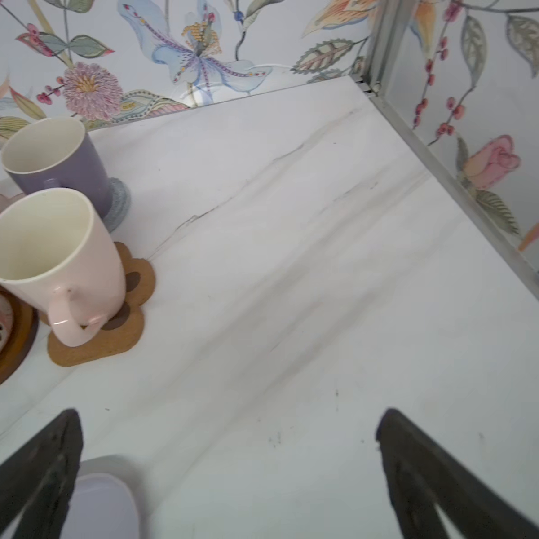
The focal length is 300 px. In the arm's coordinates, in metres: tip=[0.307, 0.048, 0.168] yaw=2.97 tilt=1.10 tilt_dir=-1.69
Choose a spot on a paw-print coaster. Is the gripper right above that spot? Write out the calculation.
Paw-print coaster: at (105, 346)
Spot straight below the gripper: (245, 463)
Error right in the picture ~ -0.124 m
Error up in the picture ~ 0.086 m
Picture right, in the arm's axes = (cos(yaw), sin(yaw)) = (cos(2.97), sin(2.97)) = (-0.985, 0.171)
Picture up, in the arm's axes = (-sin(yaw), cos(yaw)) = (-0.171, -0.985)
Move = error right * picture right + error up * picture up = -0.124 * (-0.985, 0.171) + 0.086 * (-0.171, -0.985) = (0.107, -0.106) m
Goal = tip + move = (0.307, 0.048) + (0.107, -0.106) = (0.414, -0.058) m
Length of the move = sqrt(0.107**2 + (-0.106)**2) = 0.151 m
Lined up (within 0.02 m)? 0.151 >= 0.02, so no
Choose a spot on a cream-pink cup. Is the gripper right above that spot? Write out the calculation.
Cream-pink cup: at (55, 251)
Spot straight below the gripper: (245, 463)
Error right in the picture ~ -0.156 m
Error up in the picture ~ 0.143 m
Picture right, in the arm's axes = (cos(yaw), sin(yaw)) = (cos(2.97), sin(2.97)) = (-0.985, 0.171)
Picture up, in the arm's axes = (-sin(yaw), cos(yaw)) = (-0.171, -0.985)
Move = error right * picture right + error up * picture up = -0.156 * (-0.985, 0.171) + 0.143 * (-0.171, -0.985) = (0.129, -0.168) m
Goal = tip + move = (0.307, 0.048) + (0.129, -0.168) = (0.436, -0.120) m
Length of the move = sqrt(0.129**2 + (-0.168)**2) = 0.212 m
Lined up (within 0.02 m)? 0.212 >= 0.02, so no
